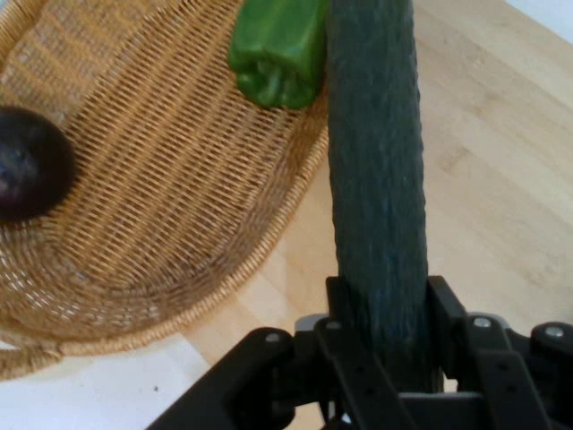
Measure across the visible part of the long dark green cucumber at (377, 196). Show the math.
Actual size ~ 2.8 cm
Edges: (333, 200), (423, 192)
Size in pixels = sqrt((423 - 333)**2 + (200 - 192)**2) = 90 px
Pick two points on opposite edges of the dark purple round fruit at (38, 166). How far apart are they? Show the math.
Actual size ~ 6.9 cm
Edges: (38, 115), (38, 215)
Size in pixels = 215 - 115 = 100 px
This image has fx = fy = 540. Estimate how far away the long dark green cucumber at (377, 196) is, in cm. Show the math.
Depth = focal length * actual size / size in pixels = 540 * 2.8 / 90 = 16.8 cm
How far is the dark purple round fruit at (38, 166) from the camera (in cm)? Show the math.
Depth = focal length * actual size / size in pixels = 540 * 6.9 / 100 = 37.3 cm
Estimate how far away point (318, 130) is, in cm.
37.8
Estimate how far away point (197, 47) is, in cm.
44.3
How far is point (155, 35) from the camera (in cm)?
45.2
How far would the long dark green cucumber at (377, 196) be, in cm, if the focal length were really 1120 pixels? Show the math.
Depth = focal length * actual size / size in pixels = 1120 * 2.8 / 90 = 34.8 cm
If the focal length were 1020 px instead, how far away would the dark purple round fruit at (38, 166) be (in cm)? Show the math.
Depth = focal length * actual size / size in pixels = 1020 * 6.9 / 100 = 70.4 cm
